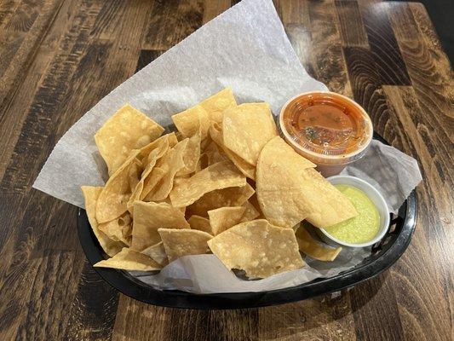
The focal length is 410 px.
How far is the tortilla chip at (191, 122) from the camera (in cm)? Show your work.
Opposite edges: (176, 129), (209, 115)
Physical size ≈ 2.7 cm
Apparent size = √((209 − 176)² + (129 − 115)²) = 36 px
Distance = focal length × physical size ÷ apparent size = 410 × 2.7 ÷ 36 = 30.8 cm
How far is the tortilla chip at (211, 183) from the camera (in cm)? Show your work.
Opposite edges: (170, 201), (243, 175)
Physical size ≈ 5.4 cm
Apparent size = √((243 − 170)² + (201 − 175)²) = 77 px
Distance = focal length × physical size ÷ apparent size = 410 × 5.4 ÷ 77 = 28.8 cm
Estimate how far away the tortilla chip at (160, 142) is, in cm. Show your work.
Opposite edges: (140, 150), (177, 137)
Physical size ≈ 3.0 cm
Apparent size = √((177 − 140)² + (150 − 137)²) = 39 px
Distance = focal length × physical size ÷ apparent size = 410 × 3.0 ÷ 39 = 31.5 cm
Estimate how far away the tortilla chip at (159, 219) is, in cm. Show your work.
Opposite edges: (132, 227), (189, 227)
Physical size ≈ 3.7 cm
Apparent size = 189 − 132 = 57 px
Distance = focal length × physical size ÷ apparent size = 410 × 3.7 ÷ 57 = 26.6 cm
